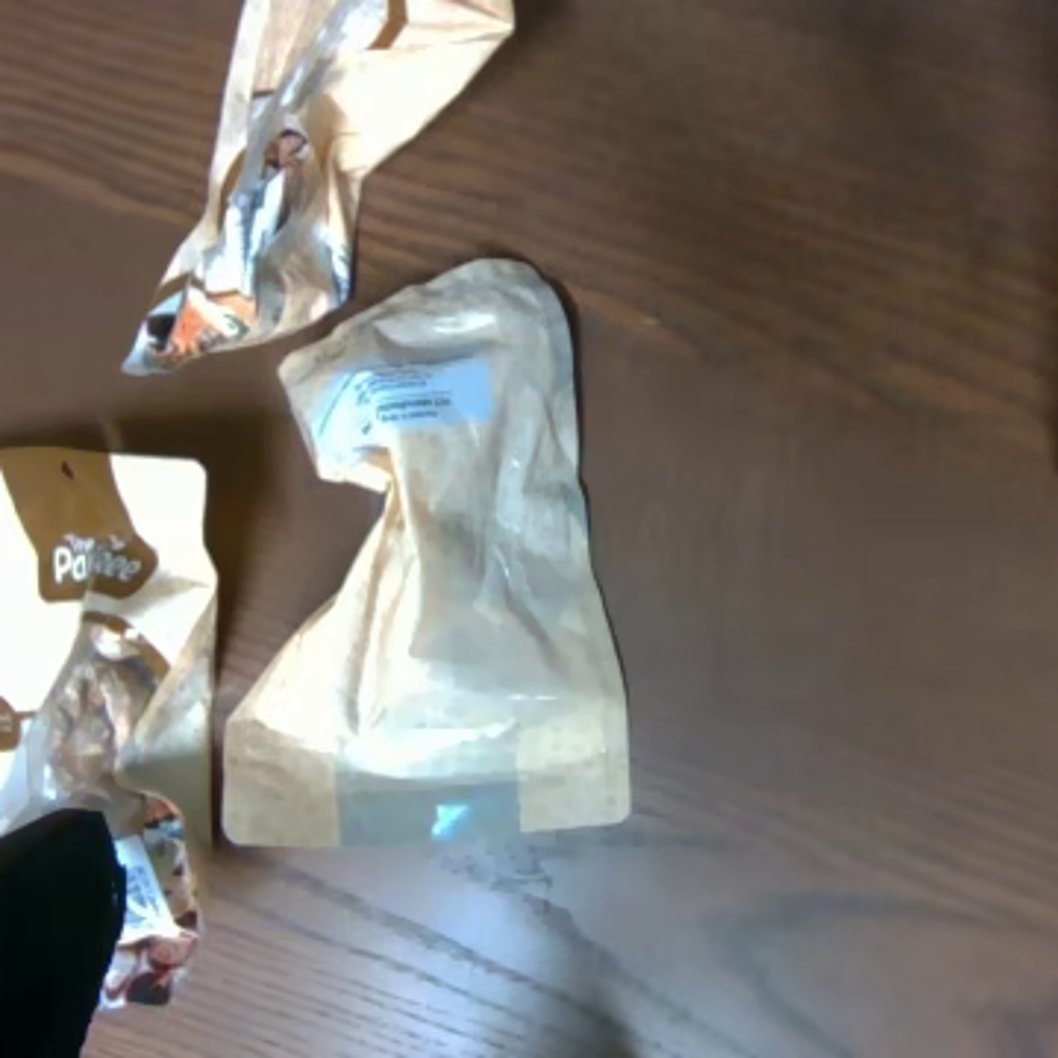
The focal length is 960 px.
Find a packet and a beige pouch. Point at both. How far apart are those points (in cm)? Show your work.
Packet: at (427, 724), depth ≈ 35.8 cm
Beige pouch: at (348, 69), depth ≈ 35.1 cm
Offset in the image plane ≈ 24.5 cm
Depth offset = 35.8 − 35.1 = 0.7 cm
Distance = √(offset in the image plane² + depth offset²) = √(24.5² + 0.7²) = 24.5 cm
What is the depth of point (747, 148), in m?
0.39
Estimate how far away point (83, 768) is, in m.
0.37
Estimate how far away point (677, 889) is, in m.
0.38
